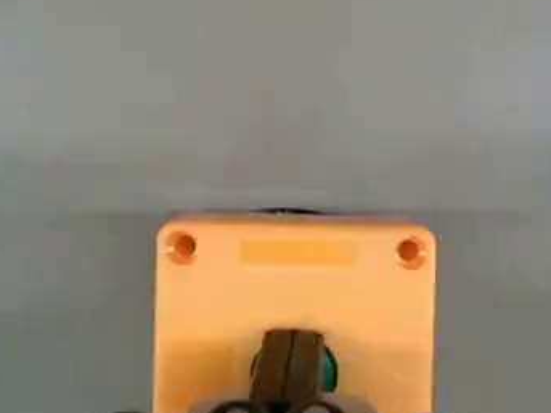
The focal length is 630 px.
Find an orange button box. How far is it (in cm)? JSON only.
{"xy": [216, 306], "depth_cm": 16.5}
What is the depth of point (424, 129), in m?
0.231
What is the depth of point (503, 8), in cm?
23.1
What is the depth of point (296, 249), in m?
0.166
